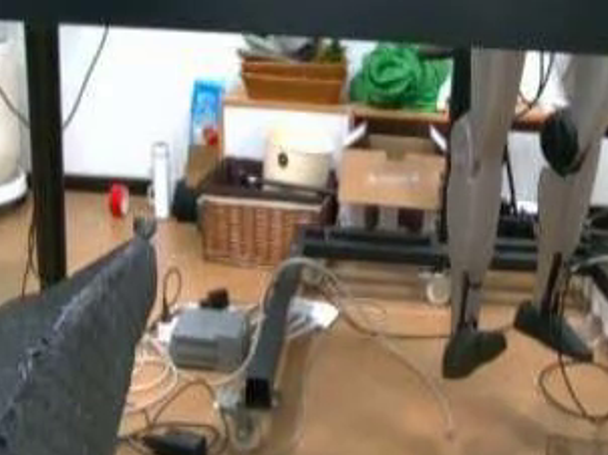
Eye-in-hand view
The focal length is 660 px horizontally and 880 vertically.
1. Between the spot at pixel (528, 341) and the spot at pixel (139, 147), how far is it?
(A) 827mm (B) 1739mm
(B) 1739mm
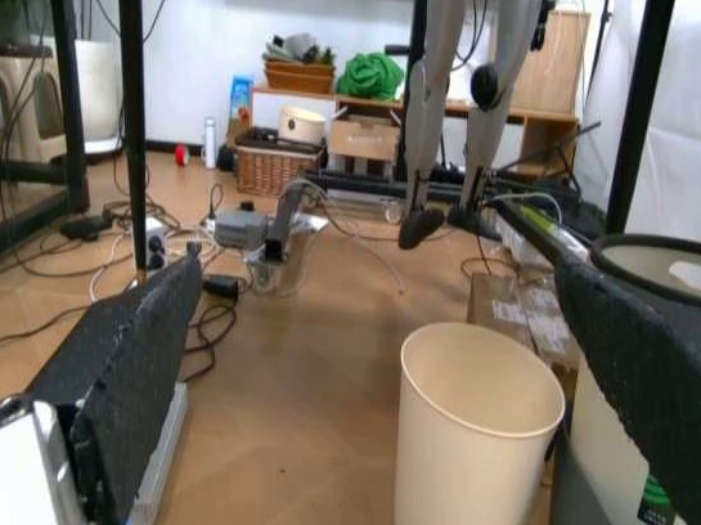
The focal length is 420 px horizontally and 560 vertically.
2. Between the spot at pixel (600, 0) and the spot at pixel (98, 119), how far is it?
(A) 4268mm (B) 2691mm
(B) 2691mm
